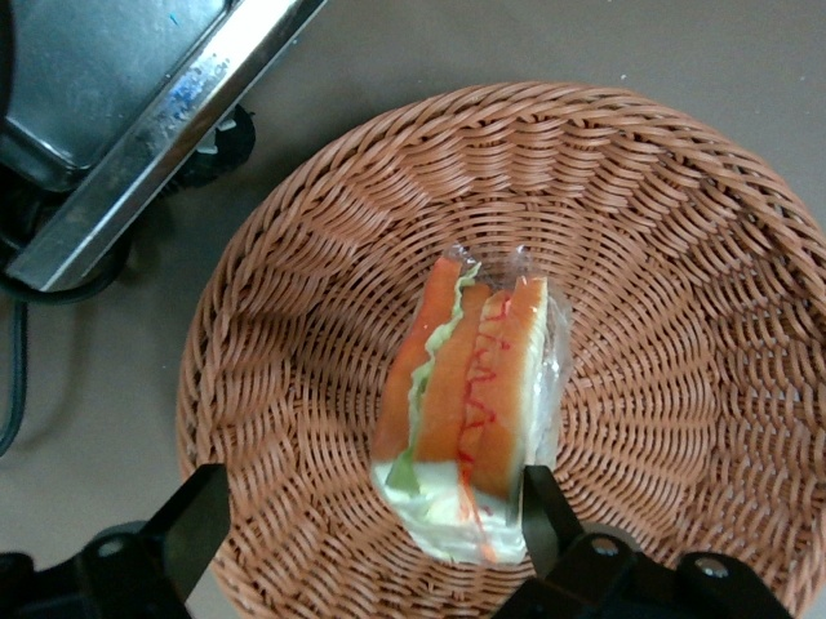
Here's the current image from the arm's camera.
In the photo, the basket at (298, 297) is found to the left of the gripper.
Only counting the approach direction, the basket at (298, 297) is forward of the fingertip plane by 3.2 inches.
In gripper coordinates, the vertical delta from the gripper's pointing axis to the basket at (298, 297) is 1.9 inches up.
